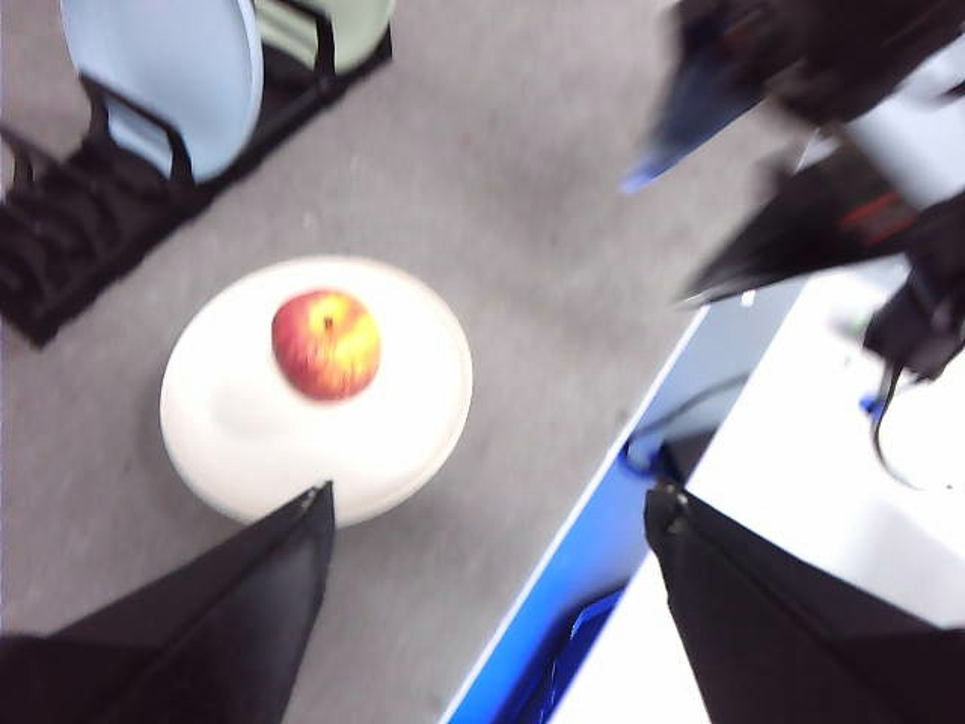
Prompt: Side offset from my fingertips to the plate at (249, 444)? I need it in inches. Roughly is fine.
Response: 6 inches left

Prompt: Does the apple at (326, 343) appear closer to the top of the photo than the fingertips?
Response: yes

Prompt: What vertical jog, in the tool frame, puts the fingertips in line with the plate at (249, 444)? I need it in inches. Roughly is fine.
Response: 5 inches down

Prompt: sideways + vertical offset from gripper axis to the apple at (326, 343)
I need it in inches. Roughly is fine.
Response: 4 inches left, 3 inches down

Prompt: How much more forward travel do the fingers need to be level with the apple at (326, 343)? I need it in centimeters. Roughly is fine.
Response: 29 centimeters

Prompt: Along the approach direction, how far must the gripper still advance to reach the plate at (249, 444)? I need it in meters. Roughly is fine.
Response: 0.29 meters

